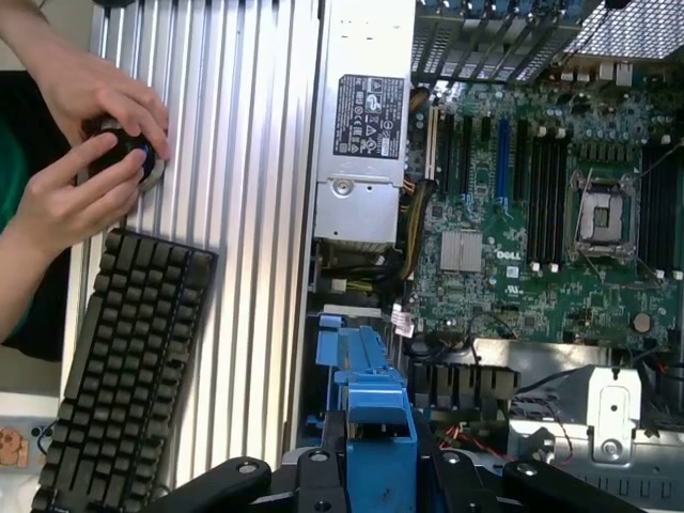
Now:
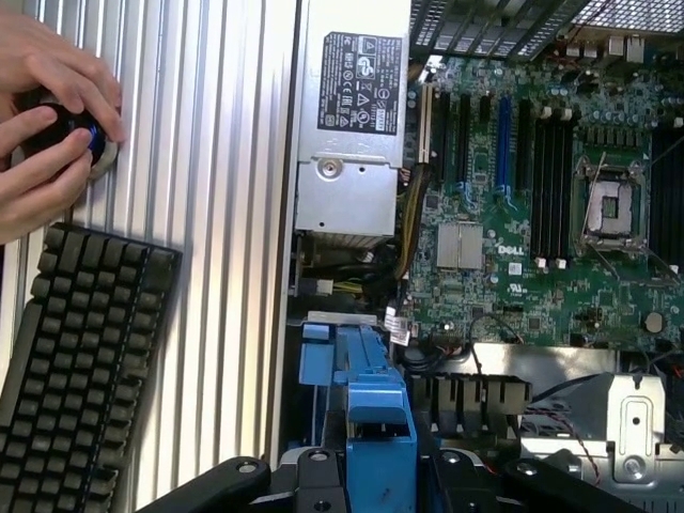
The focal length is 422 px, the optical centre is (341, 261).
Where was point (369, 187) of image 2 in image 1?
[375, 203]
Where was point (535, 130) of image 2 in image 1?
[532, 147]
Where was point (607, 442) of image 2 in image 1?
[587, 427]
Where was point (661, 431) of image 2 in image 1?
[637, 418]
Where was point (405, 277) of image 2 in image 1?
[410, 278]
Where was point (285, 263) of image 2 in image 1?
[306, 265]
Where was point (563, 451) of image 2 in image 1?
[541, 430]
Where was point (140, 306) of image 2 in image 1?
[183, 300]
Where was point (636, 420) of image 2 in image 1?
[614, 407]
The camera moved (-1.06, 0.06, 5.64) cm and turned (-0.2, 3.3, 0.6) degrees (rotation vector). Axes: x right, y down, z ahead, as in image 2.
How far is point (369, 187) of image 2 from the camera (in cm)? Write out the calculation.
Match in image 1: (375, 203)
Lens distortion: small
Corrected for the turn = (375, 203) rotated by (0.2, -3.3, -0.6) degrees = (350, 201)
Shift in x = 350 - 369 = -19 px
Pixels from centre = 350 - 341 = 9 px
Depth = (focal length · move right - pixels from centre · move ahead) / shift = (422 · (-1.06) - 9 · 5.64) / (-19) = (-447.32 - 50.76) / (-19) = -498.08 / (-19) = 26.2 cm
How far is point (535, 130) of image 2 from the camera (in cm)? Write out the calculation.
Match in image 1: (532, 147)
Lens distortion: small
Corrected for the turn = (532, 147) rotated by (0.2, -3.3, -0.6) degrees = (502, 146)
Shift in x = 502 - 535 = -33 px
Pixels from centre = 502 - 341 = 161 px
Depth = (focal length · move right - pixels from centre · move ahead) / shift = (422 · (-1.06) - 161 · 5.64) / (-33) = (-447.32 - 908.04) / (-33) = -1355.36 / (-33) = 41.1 cm
